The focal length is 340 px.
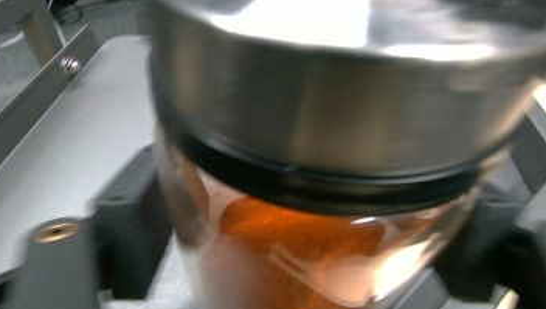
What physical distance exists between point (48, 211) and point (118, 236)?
97mm

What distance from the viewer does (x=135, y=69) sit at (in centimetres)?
21.5

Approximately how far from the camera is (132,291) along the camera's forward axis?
0.243 ft

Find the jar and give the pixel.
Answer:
(332, 152)

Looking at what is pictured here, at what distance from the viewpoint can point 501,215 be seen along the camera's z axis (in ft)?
0.239

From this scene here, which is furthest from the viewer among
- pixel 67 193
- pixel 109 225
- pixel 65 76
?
pixel 65 76

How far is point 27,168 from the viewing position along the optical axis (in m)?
0.156

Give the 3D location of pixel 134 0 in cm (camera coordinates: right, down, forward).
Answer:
(-92.4, -102.1, 216.3)

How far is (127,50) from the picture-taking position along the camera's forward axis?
0.747 ft

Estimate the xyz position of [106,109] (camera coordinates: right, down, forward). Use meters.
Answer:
(-0.096, -0.026, 0.188)

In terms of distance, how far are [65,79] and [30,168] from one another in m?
0.066

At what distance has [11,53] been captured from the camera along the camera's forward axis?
1.521 meters

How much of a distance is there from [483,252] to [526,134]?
0.134 metres

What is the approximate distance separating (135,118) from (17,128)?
5.7 cm

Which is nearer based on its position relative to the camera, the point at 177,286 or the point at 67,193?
the point at 177,286

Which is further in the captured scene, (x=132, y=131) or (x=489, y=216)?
(x=132, y=131)

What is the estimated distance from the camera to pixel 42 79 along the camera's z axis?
0.178 meters

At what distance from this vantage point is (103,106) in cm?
18.9
